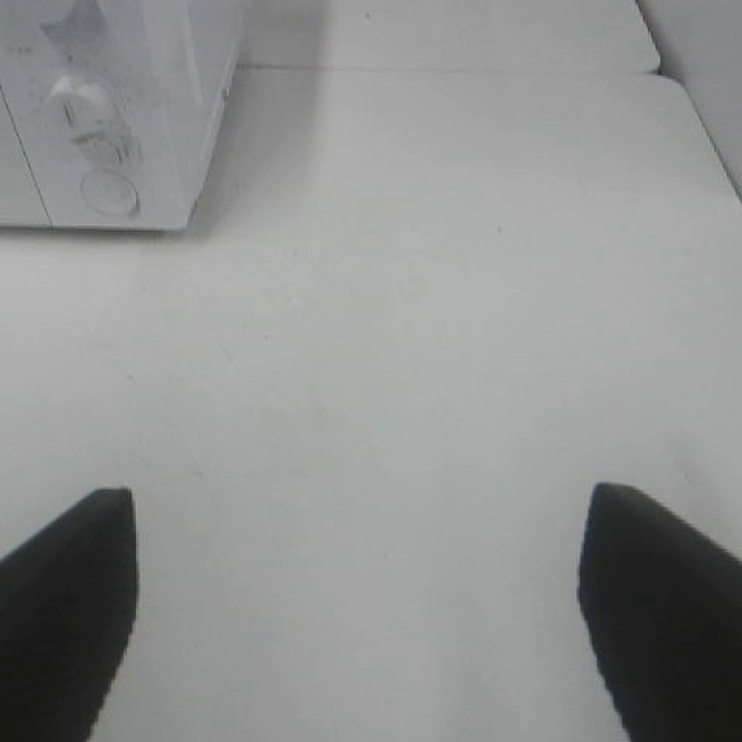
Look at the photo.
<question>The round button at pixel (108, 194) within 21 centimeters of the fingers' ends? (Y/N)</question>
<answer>N</answer>
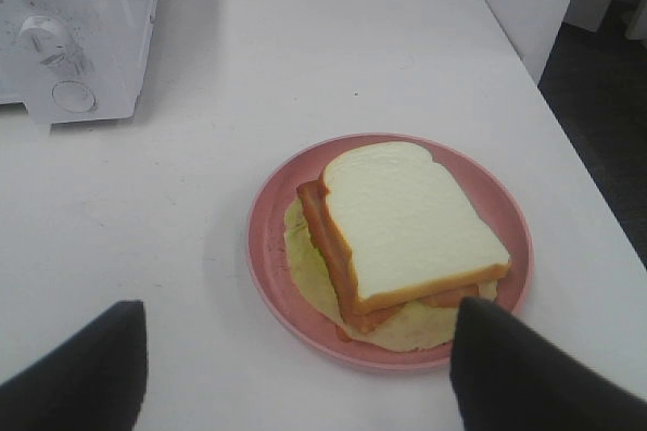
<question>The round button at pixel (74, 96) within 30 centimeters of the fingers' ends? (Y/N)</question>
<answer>N</answer>
